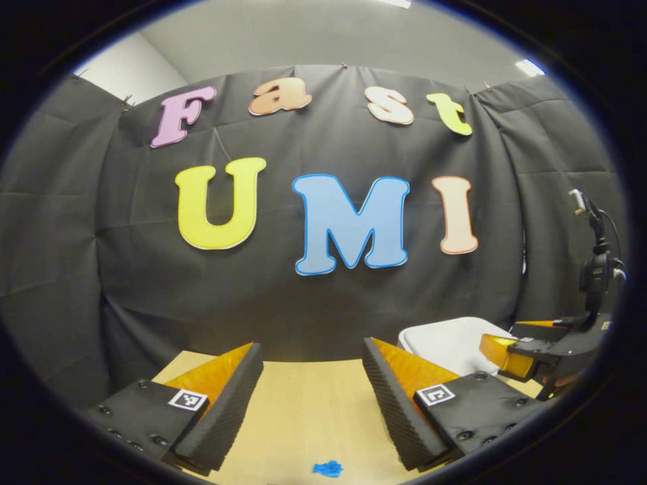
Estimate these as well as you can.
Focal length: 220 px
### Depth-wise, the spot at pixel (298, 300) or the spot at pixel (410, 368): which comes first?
the spot at pixel (410, 368)

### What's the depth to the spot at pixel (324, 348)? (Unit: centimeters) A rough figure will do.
Estimated at 69 cm.

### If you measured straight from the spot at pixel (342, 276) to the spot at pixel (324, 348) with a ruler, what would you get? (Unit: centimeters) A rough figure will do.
About 31 cm apart.

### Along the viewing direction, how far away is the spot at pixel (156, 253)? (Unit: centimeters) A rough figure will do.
It's about 65 cm away.

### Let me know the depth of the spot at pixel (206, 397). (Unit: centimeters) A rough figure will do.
6 cm or so.

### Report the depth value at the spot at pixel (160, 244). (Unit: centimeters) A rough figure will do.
Its depth is about 65 cm.

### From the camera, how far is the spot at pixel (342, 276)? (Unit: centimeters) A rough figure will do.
70 cm, roughly.

